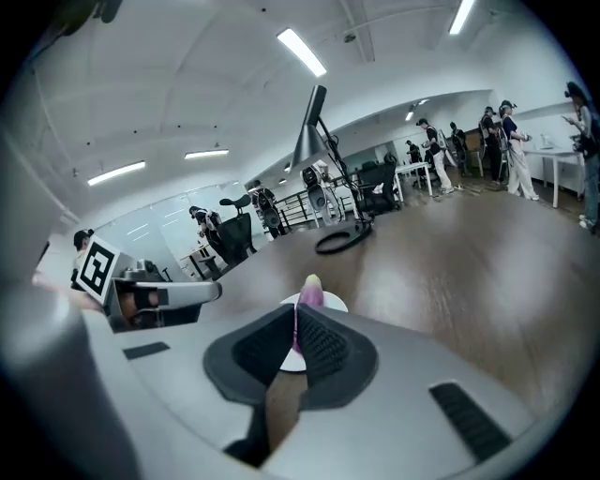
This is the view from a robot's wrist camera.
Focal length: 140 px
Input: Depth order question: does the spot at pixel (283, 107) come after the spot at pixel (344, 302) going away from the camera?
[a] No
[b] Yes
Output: b
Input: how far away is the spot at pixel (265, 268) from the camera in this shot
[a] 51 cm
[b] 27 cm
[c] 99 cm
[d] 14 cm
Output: a
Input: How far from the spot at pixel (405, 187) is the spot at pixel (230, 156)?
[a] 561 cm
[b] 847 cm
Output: a
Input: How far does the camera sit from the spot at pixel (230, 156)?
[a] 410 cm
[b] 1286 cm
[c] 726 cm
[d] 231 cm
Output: a
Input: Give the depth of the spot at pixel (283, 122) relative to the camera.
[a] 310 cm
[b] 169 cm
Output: a
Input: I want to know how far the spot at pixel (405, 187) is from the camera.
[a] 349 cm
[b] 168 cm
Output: a
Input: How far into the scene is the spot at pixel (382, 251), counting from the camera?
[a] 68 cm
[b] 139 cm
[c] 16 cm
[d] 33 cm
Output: d
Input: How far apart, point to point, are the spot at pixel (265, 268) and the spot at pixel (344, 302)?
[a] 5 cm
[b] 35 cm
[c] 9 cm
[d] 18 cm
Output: b
